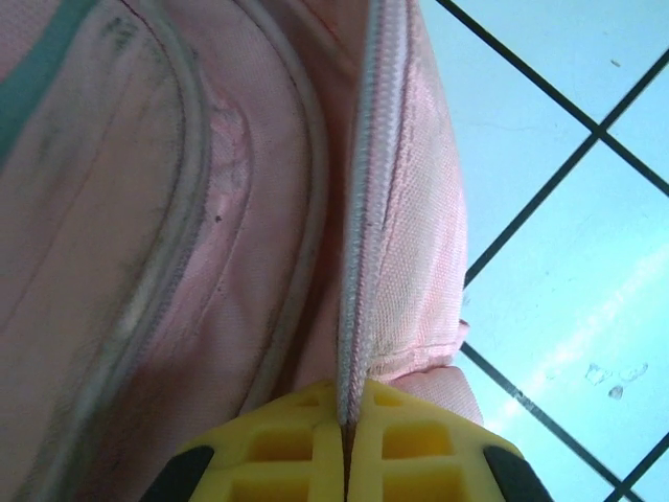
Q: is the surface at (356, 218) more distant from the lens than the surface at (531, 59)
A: no
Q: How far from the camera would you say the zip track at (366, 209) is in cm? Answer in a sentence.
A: The z-distance from the camera to the zip track at (366, 209) is 8.1 cm.
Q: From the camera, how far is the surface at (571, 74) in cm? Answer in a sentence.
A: The surface at (571, 74) lies at roughly 16.4 cm from the camera.
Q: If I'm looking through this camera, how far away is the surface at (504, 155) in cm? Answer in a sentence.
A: From the viewpoint of this photo, the surface at (504, 155) is 16.5 cm away.
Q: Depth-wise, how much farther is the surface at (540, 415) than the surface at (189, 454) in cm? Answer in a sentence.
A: Along the optical axis, the surface at (540, 415) lies beyond the surface at (189, 454) by 10.1 cm.
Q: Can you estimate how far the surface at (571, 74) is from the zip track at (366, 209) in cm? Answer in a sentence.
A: The segment joining the zip track at (366, 209) and the surface at (571, 74) has a length of 13.7 cm.
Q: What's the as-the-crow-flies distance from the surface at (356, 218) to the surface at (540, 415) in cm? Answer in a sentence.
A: The distance separating the surface at (356, 218) and the surface at (540, 415) is roughly 13.4 cm.
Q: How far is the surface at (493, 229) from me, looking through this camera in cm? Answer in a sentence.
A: By my estimate, the surface at (493, 229) is 16.5 cm from the camera.
